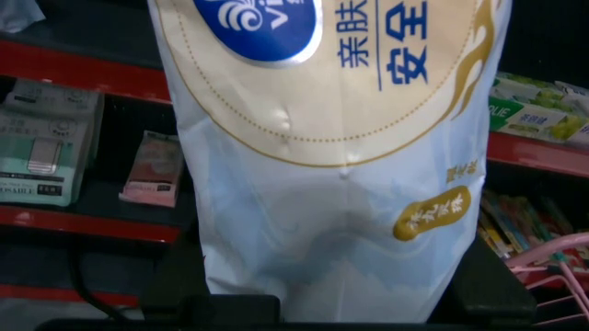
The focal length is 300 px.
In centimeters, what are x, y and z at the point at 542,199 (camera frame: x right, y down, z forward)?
(82.8, 11.2, 97.8)

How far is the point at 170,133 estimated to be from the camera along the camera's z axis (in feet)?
2.68

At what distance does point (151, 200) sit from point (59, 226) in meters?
0.20

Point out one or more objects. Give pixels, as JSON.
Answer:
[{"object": "white bag", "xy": [331, 184]}]

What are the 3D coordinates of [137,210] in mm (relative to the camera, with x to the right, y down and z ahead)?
(-350, 101, 681)

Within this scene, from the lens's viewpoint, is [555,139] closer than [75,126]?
Yes

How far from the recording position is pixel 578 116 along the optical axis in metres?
0.43

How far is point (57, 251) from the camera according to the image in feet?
3.14

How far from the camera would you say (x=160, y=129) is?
0.81 m

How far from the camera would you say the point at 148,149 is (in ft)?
2.47

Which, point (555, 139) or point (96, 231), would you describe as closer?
point (555, 139)

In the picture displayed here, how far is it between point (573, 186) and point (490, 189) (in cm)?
29.5

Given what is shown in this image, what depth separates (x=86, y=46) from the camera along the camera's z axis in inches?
14.12

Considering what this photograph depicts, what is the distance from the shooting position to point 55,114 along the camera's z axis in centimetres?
66.9

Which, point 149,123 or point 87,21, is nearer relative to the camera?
point 87,21

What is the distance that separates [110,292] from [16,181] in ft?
1.55

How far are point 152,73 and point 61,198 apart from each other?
46.0cm

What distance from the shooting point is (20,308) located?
94.5 centimetres
